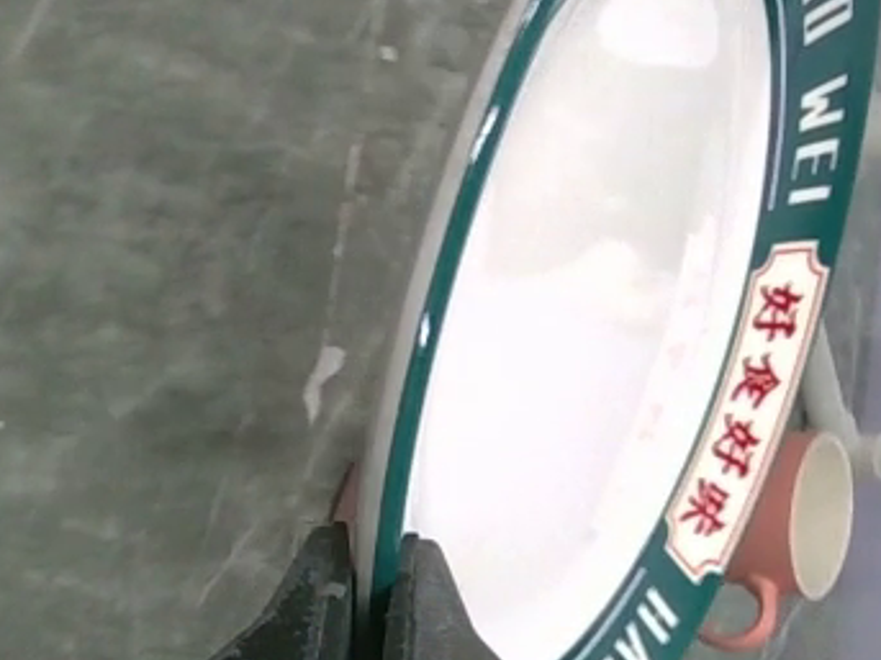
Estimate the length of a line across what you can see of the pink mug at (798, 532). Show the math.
Actual span ≈ 11.4 cm
Endpoints: (751, 649), (836, 442)
Apparent span = √((836 - 751)² + (649 - 442)²) = 224 px
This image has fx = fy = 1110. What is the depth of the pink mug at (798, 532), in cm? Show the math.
Distance = focal length · actual span / apparent span = 1110 · 11.4 / 224 = 56.5 cm
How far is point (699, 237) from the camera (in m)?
0.244
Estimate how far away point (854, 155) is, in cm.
25.8
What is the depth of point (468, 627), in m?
0.107
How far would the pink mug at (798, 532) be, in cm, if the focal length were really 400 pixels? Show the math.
Distance = focal length · actual span / apparent span = 400 · 11.4 / 224 = 20.4 cm
